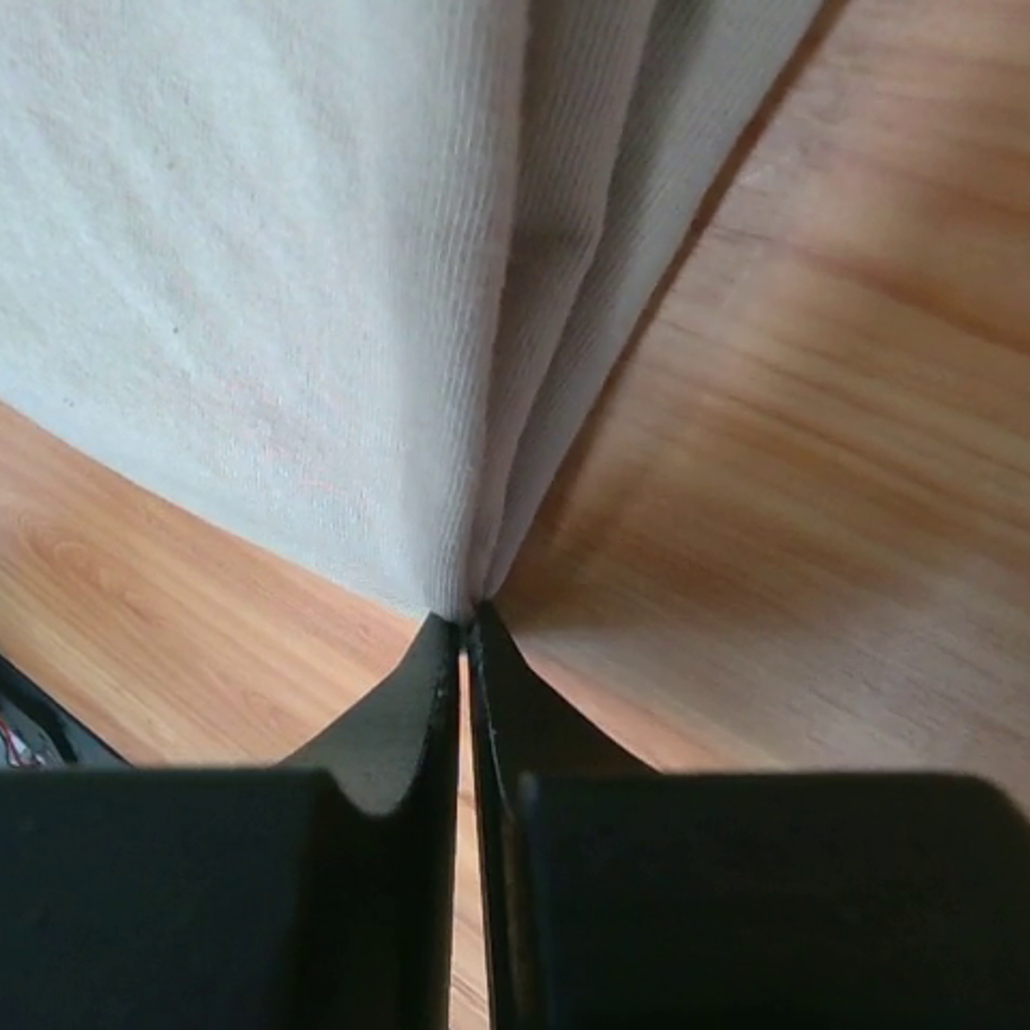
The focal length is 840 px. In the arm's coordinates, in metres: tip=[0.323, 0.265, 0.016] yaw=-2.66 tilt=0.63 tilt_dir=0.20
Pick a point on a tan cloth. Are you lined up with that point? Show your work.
Tan cloth: at (318, 262)
Where the gripper would land if lowered straight down: (476, 614)
Offset right in the picture ≈ -0.022 m
Offset up in the picture ≈ 0.063 m
Picture right, in the arm's axes = (cos(yaw), sin(yaw)) = (cos(-2.66), sin(-2.66)) = (-0.886, -0.463)
Picture up, in the arm's axes = (-sin(yaw), cos(yaw)) = (0.463, -0.886)
Move = offset right × picture right + offset up × picture up = -0.022 × (-0.886, -0.463) + 0.063 × (0.463, -0.886) = (0.049, -0.046) m
Target = tip + move = (0.323, 0.265) + (0.049, -0.046) = (0.372, 0.219) m
Distance to move = √(0.049² + (-0.046)²) = 0.067 m
Lined up (within 0.02 m)? 0.067 ≥ 0.02, so no
